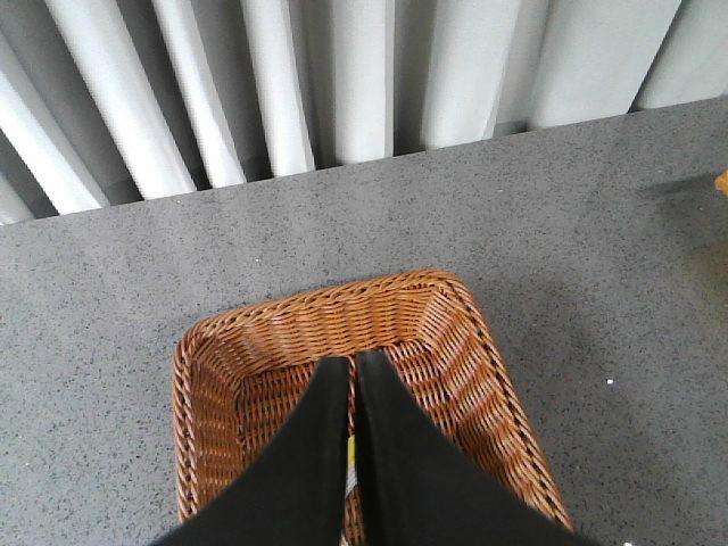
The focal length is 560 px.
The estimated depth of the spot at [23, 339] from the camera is 52.1 cm.
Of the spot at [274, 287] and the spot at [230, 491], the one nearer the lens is the spot at [230, 491].
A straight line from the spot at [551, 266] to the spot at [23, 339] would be 50.9 cm long.
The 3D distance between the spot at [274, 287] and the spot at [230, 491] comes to 48.9 cm.
